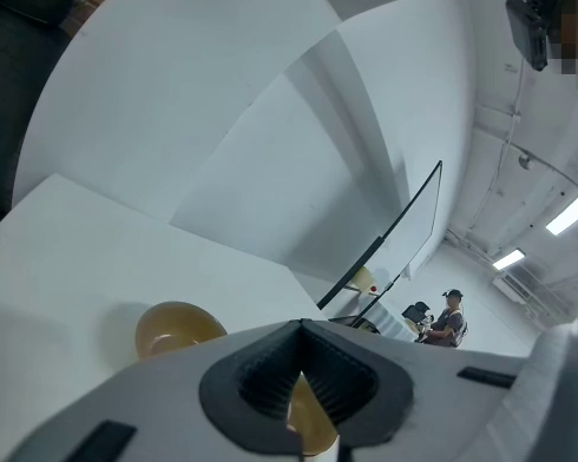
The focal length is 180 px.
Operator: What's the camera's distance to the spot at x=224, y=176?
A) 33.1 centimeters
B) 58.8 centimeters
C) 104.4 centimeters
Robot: B) 58.8 centimeters
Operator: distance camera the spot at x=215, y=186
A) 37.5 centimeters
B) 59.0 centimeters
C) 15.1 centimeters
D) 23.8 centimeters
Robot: B) 59.0 centimeters
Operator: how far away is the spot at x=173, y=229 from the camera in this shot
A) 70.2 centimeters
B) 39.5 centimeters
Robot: B) 39.5 centimeters
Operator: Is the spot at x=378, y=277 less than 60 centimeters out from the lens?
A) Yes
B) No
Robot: B) No
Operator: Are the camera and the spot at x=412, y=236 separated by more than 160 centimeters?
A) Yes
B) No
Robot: B) No
